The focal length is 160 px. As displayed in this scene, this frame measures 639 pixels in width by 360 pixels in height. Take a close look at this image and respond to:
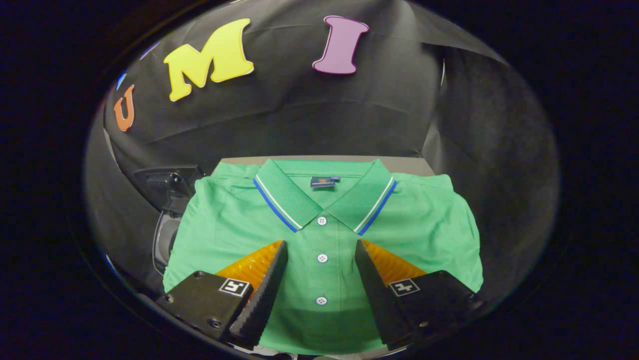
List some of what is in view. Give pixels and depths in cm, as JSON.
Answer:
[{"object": "green polo shirt", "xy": [224, 225], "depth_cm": 14.1}, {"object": "table", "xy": [413, 167], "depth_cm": 22.3}]

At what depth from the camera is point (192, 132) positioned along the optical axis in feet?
1.545

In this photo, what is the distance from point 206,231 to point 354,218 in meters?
0.161

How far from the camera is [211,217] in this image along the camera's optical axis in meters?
0.145

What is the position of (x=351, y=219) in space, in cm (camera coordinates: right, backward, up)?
(2.6, -14.9, -4.1)

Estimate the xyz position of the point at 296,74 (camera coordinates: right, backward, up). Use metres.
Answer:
(-0.088, -0.398, 0.397)

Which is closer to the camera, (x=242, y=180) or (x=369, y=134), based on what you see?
(x=242, y=180)

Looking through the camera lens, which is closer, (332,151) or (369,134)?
(369,134)

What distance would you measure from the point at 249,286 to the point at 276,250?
0.053m

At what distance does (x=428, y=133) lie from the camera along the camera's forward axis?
49.7 cm

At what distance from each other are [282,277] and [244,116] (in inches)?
23.19

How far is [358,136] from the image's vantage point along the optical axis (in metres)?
0.646

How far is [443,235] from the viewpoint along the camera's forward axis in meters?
0.123

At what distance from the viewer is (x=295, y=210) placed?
0.510 ft

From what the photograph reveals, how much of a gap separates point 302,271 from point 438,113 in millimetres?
645

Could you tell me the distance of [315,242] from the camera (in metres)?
0.136

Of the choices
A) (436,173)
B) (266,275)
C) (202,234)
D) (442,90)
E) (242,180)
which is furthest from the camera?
(436,173)

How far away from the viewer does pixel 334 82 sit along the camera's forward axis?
1.459 ft
